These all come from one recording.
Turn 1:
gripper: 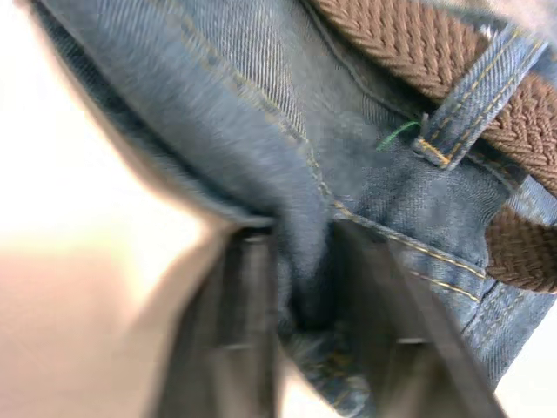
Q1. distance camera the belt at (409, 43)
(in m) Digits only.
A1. 0.101

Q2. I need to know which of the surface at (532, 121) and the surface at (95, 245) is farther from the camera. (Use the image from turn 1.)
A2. surface at (532, 121)

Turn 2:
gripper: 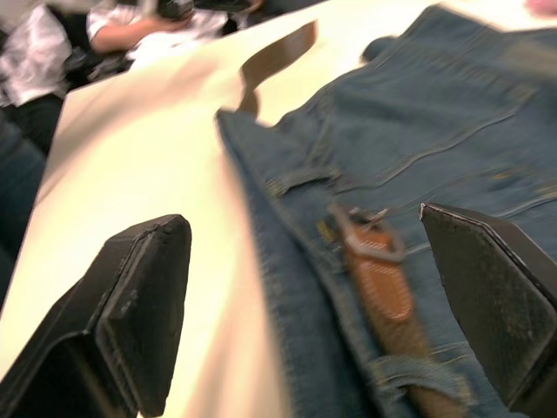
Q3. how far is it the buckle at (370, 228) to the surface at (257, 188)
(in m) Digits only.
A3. 0.083

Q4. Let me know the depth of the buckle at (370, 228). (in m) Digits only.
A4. 0.203

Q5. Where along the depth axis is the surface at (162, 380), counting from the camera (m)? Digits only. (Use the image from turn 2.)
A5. 0.070

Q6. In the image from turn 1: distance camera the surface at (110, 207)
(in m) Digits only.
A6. 0.079

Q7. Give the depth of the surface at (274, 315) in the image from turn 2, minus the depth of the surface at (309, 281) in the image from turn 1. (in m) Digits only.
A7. 0.093

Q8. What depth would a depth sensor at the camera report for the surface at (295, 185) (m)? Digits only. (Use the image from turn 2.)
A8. 0.242

